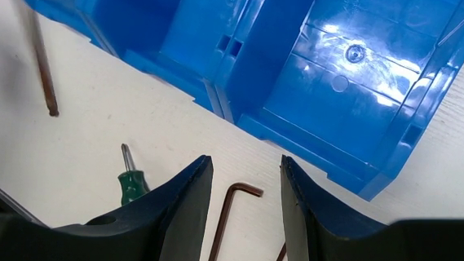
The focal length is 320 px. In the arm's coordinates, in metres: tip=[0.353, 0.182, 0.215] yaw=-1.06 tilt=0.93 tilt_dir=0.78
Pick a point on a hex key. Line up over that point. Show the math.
Hex key: at (244, 188)
Going straight down, the gripper lands at: (308, 145)
Offset right in the image ≈ -0.080 m
Offset up in the image ≈ -0.054 m
Image right, in the arm's axes = (cos(yaw), sin(yaw)) = (cos(-1.06), sin(-1.06)) = (0.489, -0.872)
Image up, in the arm's axes = (-sin(yaw), cos(yaw)) = (0.872, 0.489)
Move = offset right * image right + offset up * image up = -0.080 * (0.489, -0.872) + (-0.054) * (0.872, 0.489) = (-0.086, 0.043) m
Goal = tip + move = (0.353, 0.182) + (-0.086, 0.043) = (0.267, 0.225) m
Length of the move = sqrt((-0.086)^2 + 0.043^2) = 0.096 m
Lined up to begin with (within 0.02 m)? 0.096 >= 0.02, so no
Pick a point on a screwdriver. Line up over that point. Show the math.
Screwdriver: at (134, 188)
Going straight down, the gripper lands at: (308, 145)
Offset right in the image ≈ -0.221 m
Offset up in the image ≈ -0.061 m
Image right, in the arm's axes = (cos(yaw), sin(yaw)) = (cos(-1.06), sin(-1.06)) = (0.489, -0.872)
Image up, in the arm's axes = (-sin(yaw), cos(yaw)) = (0.872, 0.489)
Move = offset right * image right + offset up * image up = -0.221 * (0.489, -0.872) + (-0.061) * (0.872, 0.489) = (-0.161, 0.163) m
Goal = tip + move = (0.353, 0.182) + (-0.161, 0.163) = (0.192, 0.345) m
Length of the move = sqrt((-0.161)^2 + 0.163^2) = 0.229 m
Lined up to begin with (within 0.02 m)? 0.229 >= 0.02, so no
